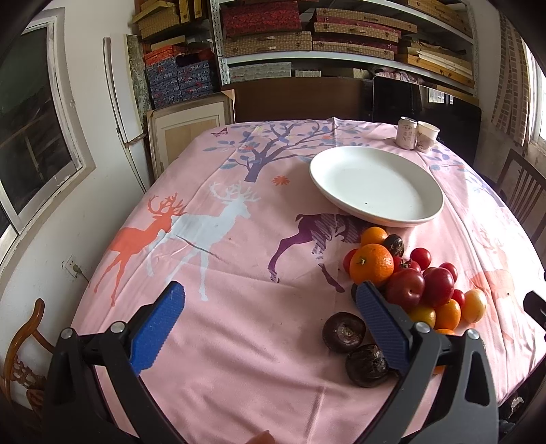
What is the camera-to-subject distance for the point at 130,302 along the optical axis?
8.11 inches

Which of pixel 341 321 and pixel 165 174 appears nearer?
pixel 341 321

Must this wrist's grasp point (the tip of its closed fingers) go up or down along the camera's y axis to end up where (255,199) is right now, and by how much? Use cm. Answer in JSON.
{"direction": "up", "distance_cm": 7.9}

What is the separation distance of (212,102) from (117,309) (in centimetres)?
128.8

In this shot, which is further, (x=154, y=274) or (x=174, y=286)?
(x=154, y=274)

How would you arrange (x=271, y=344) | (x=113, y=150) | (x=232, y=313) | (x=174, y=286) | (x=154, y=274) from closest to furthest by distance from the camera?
(x=174, y=286) < (x=271, y=344) < (x=232, y=313) < (x=154, y=274) < (x=113, y=150)

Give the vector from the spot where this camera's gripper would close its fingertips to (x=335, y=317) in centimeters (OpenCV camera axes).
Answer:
(6.2, 5.3, 4.9)

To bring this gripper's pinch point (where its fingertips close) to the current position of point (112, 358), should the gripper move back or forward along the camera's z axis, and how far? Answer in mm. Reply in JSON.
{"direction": "back", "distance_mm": 86}

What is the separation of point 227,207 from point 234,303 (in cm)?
17.6

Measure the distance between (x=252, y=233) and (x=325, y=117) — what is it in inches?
45.60

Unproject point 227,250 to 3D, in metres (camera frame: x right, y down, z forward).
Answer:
(-0.057, 0.034, 0.277)

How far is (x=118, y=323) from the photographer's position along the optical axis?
6.3 centimetres

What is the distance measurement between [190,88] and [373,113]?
48.26 inches

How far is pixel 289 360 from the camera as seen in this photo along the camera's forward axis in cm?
16.5

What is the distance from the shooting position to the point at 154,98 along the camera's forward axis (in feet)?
3.939

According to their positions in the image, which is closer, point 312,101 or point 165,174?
point 165,174

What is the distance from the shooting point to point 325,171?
378mm

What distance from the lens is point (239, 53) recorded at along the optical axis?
94.6 cm

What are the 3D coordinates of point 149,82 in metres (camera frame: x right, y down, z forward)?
(-0.899, -1.062, 1.107)

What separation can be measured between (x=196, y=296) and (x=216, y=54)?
140.7 cm

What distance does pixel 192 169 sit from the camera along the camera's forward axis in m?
0.458

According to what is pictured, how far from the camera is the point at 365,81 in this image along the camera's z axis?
0.966 m

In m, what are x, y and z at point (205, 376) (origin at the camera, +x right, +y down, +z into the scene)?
(-0.060, 0.142, 0.153)

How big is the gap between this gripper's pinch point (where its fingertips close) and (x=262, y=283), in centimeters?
11.0

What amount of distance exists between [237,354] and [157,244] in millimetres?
202

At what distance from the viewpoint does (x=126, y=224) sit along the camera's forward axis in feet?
1.055

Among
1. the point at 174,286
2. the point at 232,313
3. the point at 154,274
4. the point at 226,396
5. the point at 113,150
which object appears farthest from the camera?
the point at 113,150
